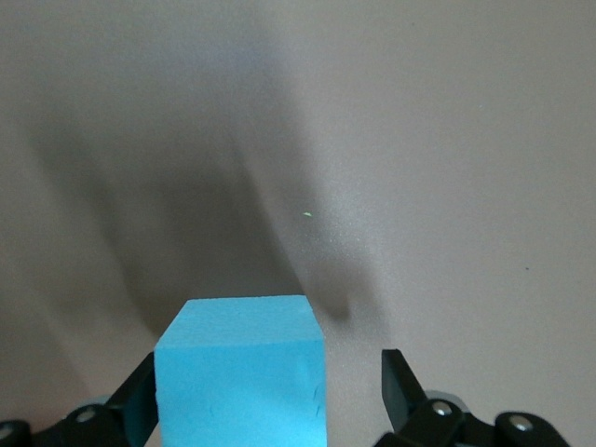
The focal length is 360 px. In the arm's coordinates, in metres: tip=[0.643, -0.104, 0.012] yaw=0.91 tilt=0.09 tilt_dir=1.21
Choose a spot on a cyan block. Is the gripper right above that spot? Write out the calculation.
Cyan block: at (240, 372)
Going straight down, the gripper lands at: (276, 356)
Gap right in the picture ≈ -0.014 m
Gap up in the picture ≈ 0.016 m (measured in the arm's xy plane; from this camera angle, the point appears below the landing spot)
Picture right, in the arm's axes = (cos(yaw), sin(yaw)) = (cos(0.91), sin(0.91)) = (0.614, 0.790)
Picture up, in the arm's axes = (-sin(yaw), cos(yaw)) = (-0.790, 0.614)
Move = gap right × picture right + gap up × picture up = -0.014 × (0.614, 0.790) + 0.016 × (-0.790, 0.614) = (-0.021, -0.001) m
Goal = tip + move = (0.643, -0.104) + (-0.021, -0.001) = (0.622, -0.105) m
Distance to move = √((-0.021)² + (-0.001)²) = 0.021 m
Lined up (within 0.02 m)? 0.021 ≥ 0.02, so no
